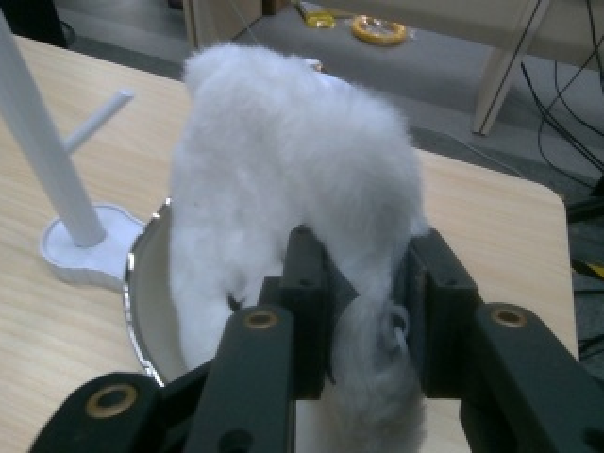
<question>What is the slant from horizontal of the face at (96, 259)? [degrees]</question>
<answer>1 degree</answer>
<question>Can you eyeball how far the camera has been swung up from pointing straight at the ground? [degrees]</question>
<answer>43 degrees</answer>
